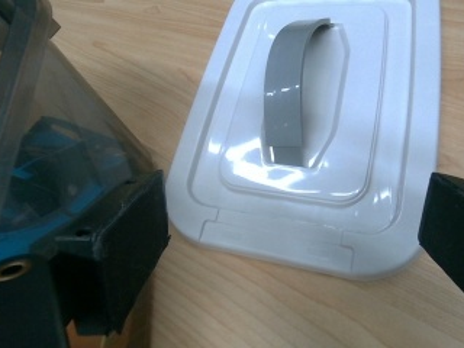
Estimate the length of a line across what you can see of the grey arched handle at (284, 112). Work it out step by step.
Actual size ≈ 9.6 cm
Edge pixels: (275, 163), (301, 22)
Size in the image = √((301 - 275)² + (163 - 22)²) = 143 px
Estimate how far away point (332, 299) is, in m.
0.176
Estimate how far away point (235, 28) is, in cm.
26.8
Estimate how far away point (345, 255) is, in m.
0.179
